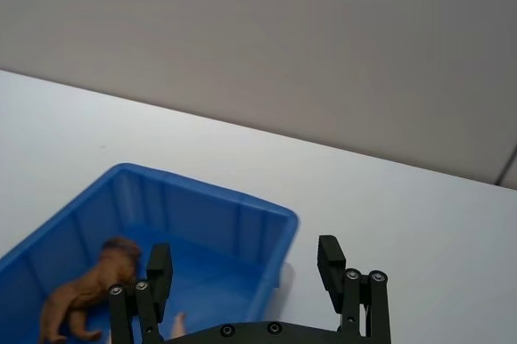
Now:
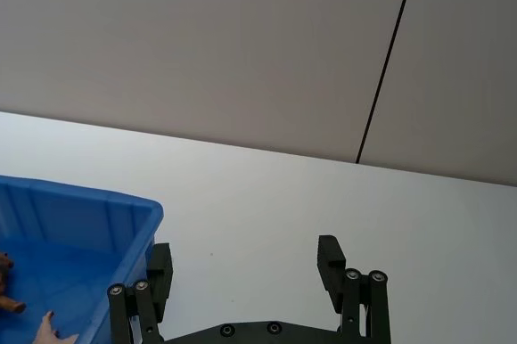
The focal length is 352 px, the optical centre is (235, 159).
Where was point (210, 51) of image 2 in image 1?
[341, 48]
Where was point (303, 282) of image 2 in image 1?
[447, 323]
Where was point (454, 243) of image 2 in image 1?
out of view
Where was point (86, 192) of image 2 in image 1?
[218, 192]
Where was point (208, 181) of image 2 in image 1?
[326, 188]
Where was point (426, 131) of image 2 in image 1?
out of view
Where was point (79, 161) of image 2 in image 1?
[194, 154]
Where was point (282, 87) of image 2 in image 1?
[419, 92]
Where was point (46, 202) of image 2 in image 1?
[177, 197]
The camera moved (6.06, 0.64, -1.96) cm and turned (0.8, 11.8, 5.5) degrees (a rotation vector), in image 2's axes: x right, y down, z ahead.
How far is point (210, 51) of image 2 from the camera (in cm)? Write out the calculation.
Same point in image 1: (341, 48)
Lens distortion: small
With the camera's turn undone = (341, 48) rotated by (-0.8, -11.8, -5.5) degrees = (255, 51)
Disparity in x = 255 - 210 = 45 px
Pixels from centre = 255 - 235 = 20 px
Depth = (focal length * move right - pixels from centre * move ahead) / disparity = (352 * 6.06 - 20 * (-1.96)) / 45 = (2133.12 - (-39.2)) / 45 = 2172.32 / 45 = 48.3 cm
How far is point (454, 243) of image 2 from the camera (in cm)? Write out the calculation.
Same point in image 1: out of view, so can't triangulate
Estimated depth: about 39.2 cm
